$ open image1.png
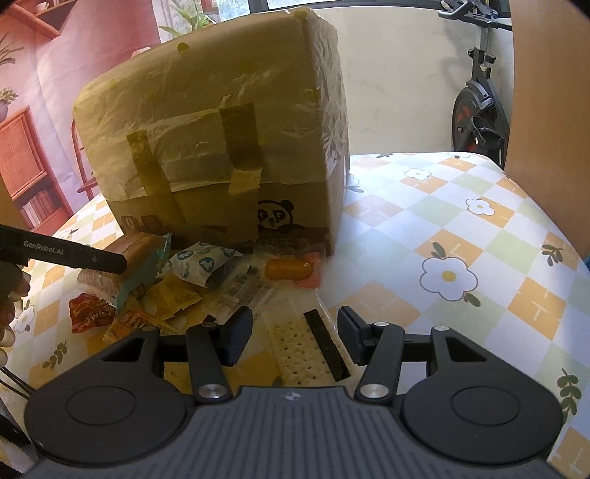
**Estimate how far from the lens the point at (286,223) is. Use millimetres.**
249 millimetres

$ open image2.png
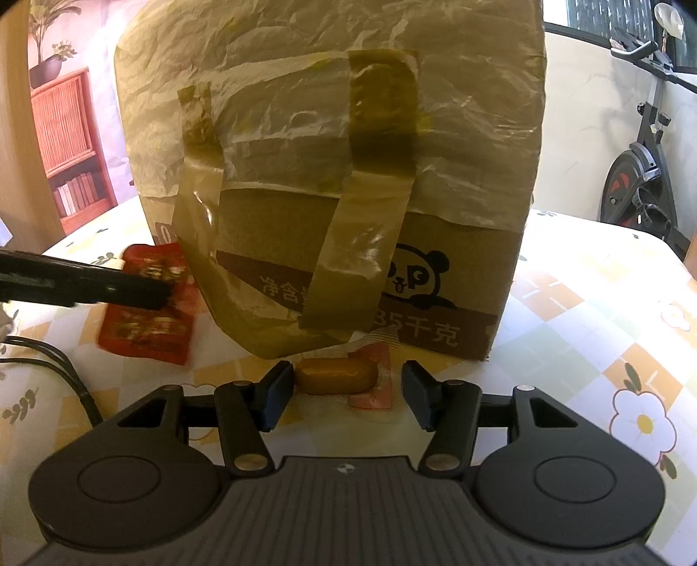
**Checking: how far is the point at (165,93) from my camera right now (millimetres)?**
156 millimetres

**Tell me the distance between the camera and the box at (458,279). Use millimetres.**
145 millimetres

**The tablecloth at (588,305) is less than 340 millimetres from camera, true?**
Yes

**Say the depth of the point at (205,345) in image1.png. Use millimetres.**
78 millimetres

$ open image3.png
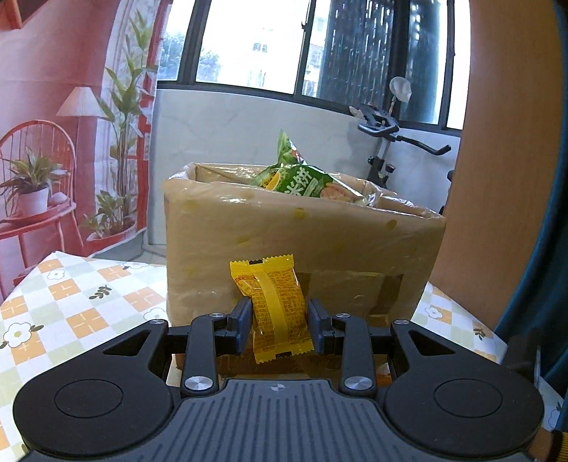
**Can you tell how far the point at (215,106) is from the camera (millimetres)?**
1460 millimetres

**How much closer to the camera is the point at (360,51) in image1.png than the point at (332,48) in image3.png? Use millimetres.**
396 millimetres

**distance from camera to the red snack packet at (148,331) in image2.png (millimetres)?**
168 millimetres

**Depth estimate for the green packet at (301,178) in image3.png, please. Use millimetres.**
348 millimetres

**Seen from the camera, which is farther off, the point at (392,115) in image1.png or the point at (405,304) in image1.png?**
The point at (392,115) in image1.png

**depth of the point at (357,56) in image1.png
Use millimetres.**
1263 millimetres

